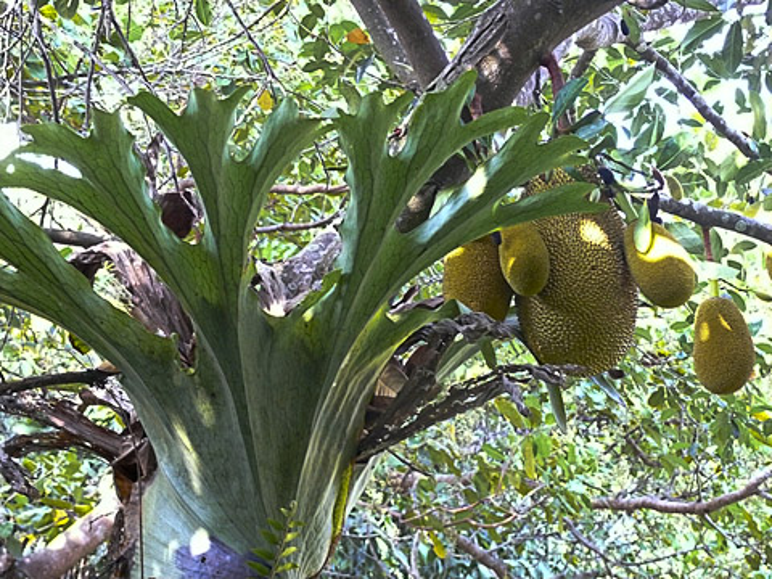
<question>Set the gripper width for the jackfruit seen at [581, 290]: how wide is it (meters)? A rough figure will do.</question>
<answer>0.22m.</answer>
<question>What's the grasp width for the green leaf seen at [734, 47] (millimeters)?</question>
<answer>44mm.</answer>
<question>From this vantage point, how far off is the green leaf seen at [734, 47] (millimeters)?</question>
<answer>2616mm.</answer>
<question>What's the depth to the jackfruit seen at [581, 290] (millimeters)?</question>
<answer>2151mm.</answer>
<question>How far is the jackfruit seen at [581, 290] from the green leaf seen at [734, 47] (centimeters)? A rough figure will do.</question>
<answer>82cm.</answer>
